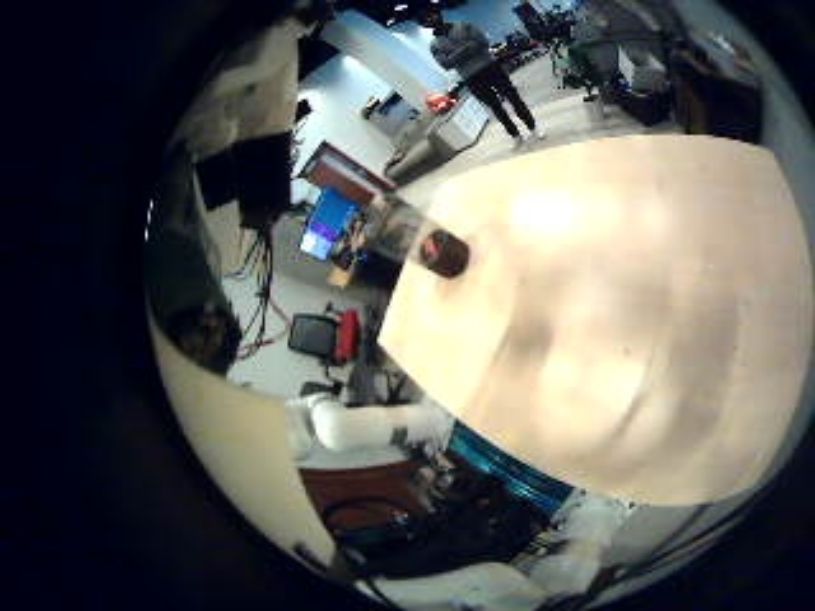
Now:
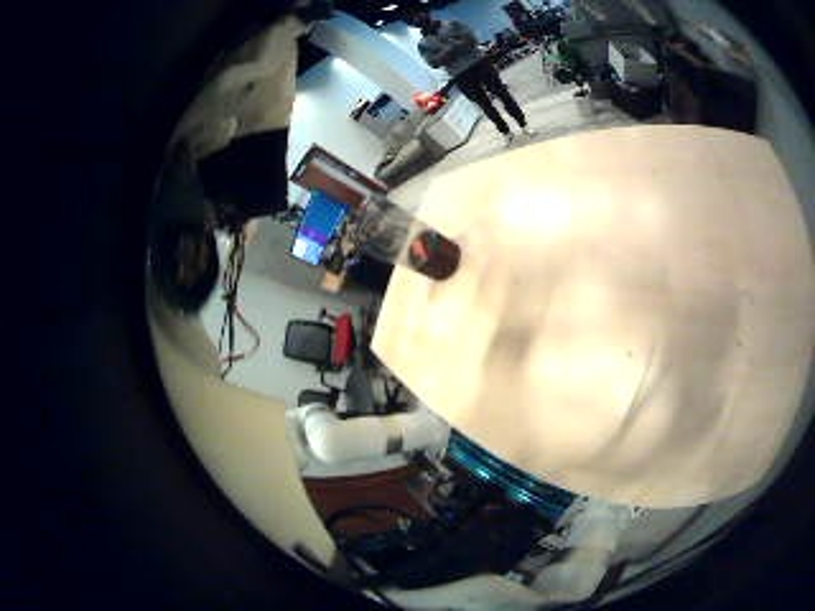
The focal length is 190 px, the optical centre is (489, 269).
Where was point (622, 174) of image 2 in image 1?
[628, 181]
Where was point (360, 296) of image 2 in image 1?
[366, 292]
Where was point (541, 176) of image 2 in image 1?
[550, 181]
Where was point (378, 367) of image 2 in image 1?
[382, 363]
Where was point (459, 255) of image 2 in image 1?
[469, 255]
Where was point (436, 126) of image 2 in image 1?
[446, 126]
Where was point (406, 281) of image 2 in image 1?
[413, 278]
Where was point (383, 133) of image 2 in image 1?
[393, 132]
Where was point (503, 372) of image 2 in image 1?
[508, 369]
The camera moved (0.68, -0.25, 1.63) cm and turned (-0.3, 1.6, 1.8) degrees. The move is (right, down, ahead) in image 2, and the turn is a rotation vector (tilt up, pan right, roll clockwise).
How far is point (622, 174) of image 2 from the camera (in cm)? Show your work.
Match in image 1: (628, 181)
Lens distortion: too large to triangulate
Depth by eye ≈ 31.3 cm
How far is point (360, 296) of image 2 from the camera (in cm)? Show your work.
Match in image 1: (366, 292)
Lens distortion: too large to triangulate
Depth by eye ≈ 221.7 cm
